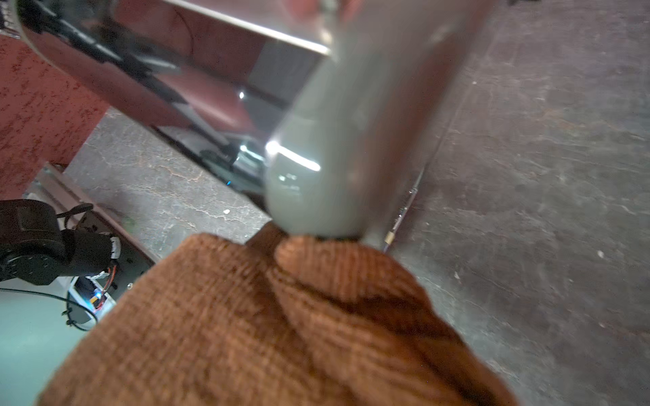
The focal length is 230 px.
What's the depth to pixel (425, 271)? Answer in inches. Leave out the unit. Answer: 10.7
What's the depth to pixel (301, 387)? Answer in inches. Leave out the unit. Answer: 2.0
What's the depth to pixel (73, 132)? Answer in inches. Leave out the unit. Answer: 20.6
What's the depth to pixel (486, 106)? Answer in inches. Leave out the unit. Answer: 12.1
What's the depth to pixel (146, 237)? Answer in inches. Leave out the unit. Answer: 15.1
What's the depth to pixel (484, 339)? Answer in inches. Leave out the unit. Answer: 9.4
